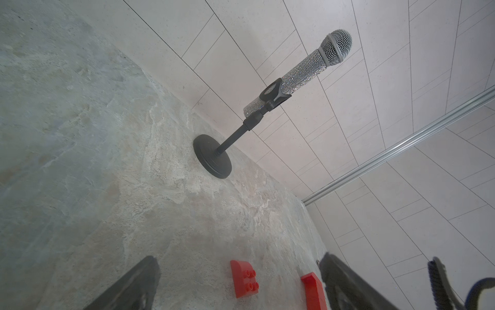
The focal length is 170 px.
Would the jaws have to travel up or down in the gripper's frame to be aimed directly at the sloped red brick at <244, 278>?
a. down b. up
a

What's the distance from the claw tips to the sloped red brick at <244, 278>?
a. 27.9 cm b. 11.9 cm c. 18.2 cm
c

